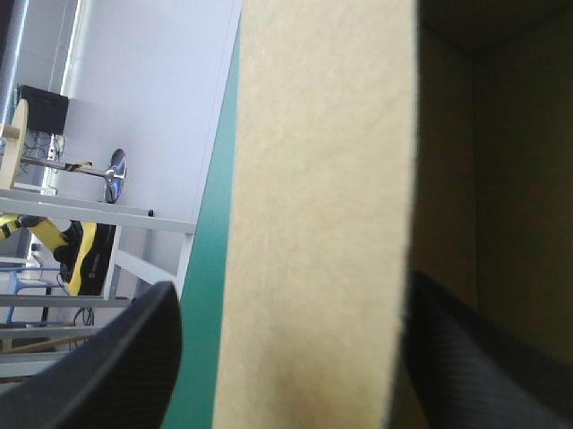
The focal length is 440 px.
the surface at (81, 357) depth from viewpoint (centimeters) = 8
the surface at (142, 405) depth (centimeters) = 9
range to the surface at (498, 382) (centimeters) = 7
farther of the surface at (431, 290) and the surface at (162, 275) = surface at (162, 275)
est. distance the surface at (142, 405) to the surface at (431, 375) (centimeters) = 6
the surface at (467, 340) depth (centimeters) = 8
